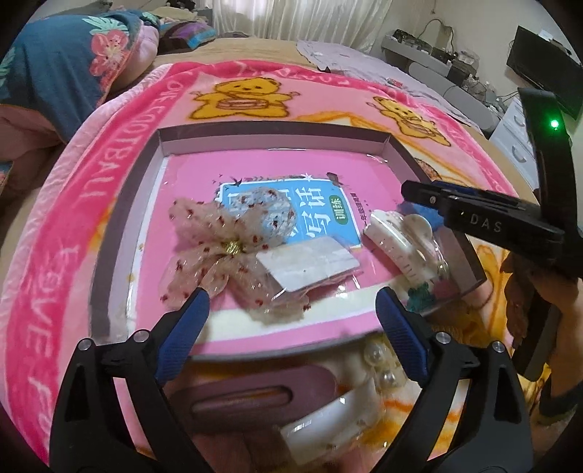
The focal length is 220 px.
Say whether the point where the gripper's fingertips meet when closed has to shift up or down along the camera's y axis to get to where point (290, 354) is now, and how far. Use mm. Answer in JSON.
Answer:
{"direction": "down", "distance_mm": 26}

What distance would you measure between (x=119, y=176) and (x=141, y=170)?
0.216 feet

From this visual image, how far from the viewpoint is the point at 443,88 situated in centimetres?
131.2

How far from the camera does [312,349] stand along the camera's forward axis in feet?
0.335

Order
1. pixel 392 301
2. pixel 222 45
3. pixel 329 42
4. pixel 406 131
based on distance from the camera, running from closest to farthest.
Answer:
pixel 392 301 → pixel 406 131 → pixel 222 45 → pixel 329 42

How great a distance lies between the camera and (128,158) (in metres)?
0.225

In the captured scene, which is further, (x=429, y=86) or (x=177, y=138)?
(x=429, y=86)

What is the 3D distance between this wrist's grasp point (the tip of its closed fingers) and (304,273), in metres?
0.014

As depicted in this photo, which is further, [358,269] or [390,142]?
[390,142]

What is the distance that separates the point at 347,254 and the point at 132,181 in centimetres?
19.4

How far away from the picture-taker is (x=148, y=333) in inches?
2.66

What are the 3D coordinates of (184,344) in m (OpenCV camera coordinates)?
(-0.045, 0.048, 0.079)

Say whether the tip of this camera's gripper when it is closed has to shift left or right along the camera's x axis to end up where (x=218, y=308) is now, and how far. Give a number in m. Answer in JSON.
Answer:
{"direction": "left", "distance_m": 0.049}

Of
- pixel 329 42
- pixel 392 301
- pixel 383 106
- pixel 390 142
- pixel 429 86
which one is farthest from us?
pixel 329 42

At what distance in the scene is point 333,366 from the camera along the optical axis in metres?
0.129

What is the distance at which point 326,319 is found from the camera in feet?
0.485

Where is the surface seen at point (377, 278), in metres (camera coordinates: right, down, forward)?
(0.071, 0.039, 0.173)

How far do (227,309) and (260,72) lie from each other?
531 millimetres

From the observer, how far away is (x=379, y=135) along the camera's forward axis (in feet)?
0.881

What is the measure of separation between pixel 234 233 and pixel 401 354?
12.1 cm

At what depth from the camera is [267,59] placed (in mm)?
618

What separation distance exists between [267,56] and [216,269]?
0.845 meters

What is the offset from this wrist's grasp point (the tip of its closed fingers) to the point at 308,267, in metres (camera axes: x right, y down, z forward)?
(0.011, -0.012, 0.011)

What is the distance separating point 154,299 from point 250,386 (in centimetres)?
9.2

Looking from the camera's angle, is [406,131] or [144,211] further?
[406,131]

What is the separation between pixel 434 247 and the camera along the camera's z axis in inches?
6.41

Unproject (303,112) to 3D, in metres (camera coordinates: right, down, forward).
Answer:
(0.021, -0.198, 0.336)
